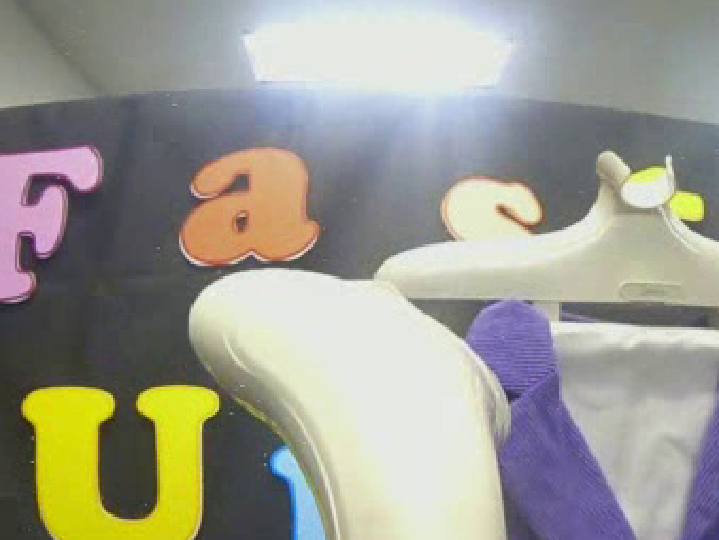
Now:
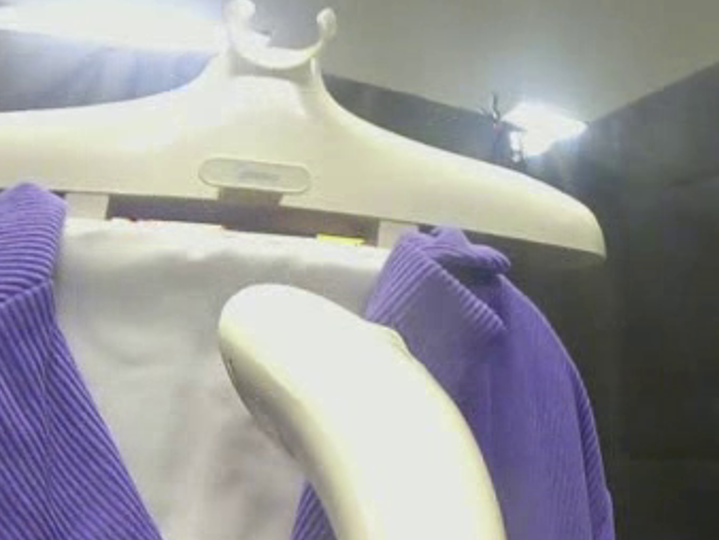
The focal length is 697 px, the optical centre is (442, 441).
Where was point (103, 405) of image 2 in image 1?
[586, 435]
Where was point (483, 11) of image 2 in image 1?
[717, 1]
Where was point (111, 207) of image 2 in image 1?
[563, 311]
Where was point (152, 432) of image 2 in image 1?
[614, 450]
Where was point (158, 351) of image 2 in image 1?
[609, 402]
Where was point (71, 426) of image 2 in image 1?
[577, 449]
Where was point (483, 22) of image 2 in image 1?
out of view
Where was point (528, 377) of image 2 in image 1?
out of view
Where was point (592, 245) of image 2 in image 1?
out of view
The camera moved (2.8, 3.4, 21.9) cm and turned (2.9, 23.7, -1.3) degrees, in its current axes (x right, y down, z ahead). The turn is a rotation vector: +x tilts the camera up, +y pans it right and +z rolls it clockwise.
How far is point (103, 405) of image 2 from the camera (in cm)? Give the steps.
Same point in image 1: (586, 435)
Lens distortion: too large to triangulate
Depth by eye: about 23.1 cm
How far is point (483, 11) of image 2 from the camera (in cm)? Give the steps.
Same point in image 1: (717, 1)
Lens distortion: too large to triangulate
Depth by eye: about 207.1 cm
